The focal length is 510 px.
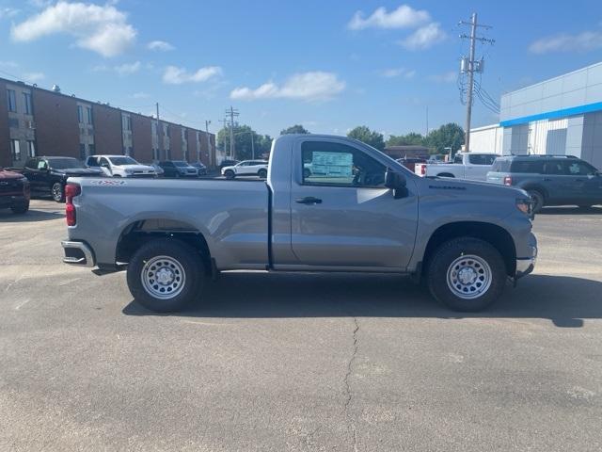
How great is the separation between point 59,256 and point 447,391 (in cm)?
773

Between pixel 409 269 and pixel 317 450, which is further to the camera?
pixel 409 269

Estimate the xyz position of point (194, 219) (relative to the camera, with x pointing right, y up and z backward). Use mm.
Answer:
(-1197, 69, -5766)

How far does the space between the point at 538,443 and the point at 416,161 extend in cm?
3304

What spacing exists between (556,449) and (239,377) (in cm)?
236

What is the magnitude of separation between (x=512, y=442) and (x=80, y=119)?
47.2 meters

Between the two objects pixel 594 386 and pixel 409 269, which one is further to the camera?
pixel 409 269

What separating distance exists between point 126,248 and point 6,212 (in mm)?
13599

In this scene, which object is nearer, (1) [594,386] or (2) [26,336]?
(1) [594,386]

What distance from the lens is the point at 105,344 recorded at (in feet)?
16.4

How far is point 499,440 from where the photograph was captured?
3.34 meters

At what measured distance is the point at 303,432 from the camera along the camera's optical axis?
3424 millimetres

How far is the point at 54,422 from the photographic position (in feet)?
11.6

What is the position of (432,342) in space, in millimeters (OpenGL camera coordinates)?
(1286, -1138, -5039)

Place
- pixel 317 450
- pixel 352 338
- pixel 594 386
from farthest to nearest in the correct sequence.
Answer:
pixel 352 338 > pixel 594 386 > pixel 317 450

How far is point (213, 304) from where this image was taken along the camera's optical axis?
6.33 m

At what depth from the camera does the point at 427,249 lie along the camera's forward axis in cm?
604

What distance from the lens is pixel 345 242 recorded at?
5797mm

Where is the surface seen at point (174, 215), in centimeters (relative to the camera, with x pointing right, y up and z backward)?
(-142, 12, -577)

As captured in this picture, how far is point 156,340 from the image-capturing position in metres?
5.11

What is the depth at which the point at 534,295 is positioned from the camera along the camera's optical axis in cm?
674

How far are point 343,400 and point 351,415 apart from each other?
22 centimetres

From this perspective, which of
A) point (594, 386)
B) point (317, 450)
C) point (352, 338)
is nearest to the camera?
point (317, 450)
